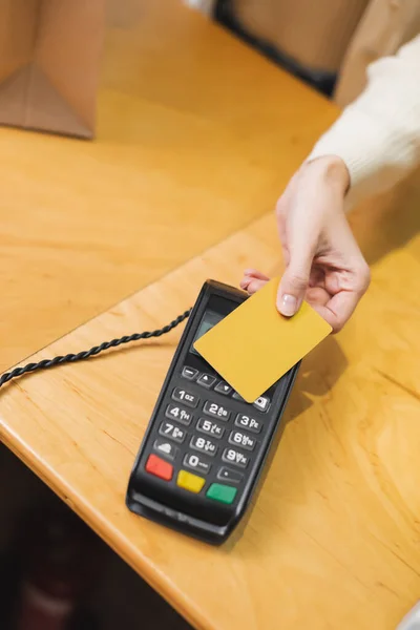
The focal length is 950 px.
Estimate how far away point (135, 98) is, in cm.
95.1
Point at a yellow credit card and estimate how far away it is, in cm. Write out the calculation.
Position in the image: (260, 342)
Edges: (211, 365), (318, 314)
Apparent span = √((318 - 211)² + (365 - 314)²) = 119 px
Physical span ≈ 8.4 cm
Depth = focal length × physical span / apparent span = 950 × 8.4 / 119 = 67.1 cm
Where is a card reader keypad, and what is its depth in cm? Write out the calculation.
Position in the image: (207, 437)
Edges: (198, 494), (215, 377)
Apparent span = √((215 - 198)² + (494 - 377)²) = 118 px
Physical span ≈ 7.9 cm
Depth = focal length × physical span / apparent span = 950 × 7.9 / 118 = 63.6 cm
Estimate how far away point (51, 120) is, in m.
0.86
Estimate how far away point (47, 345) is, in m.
0.71
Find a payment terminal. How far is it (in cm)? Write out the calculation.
Position in the image: (204, 436)
Edges: (189, 534), (229, 287)
Apparent span = √((229 - 189)² + (534 - 287)²) = 250 px
Physical span ≈ 16.8 cm
Depth = focal length × physical span / apparent span = 950 × 16.8 / 250 = 63.8 cm
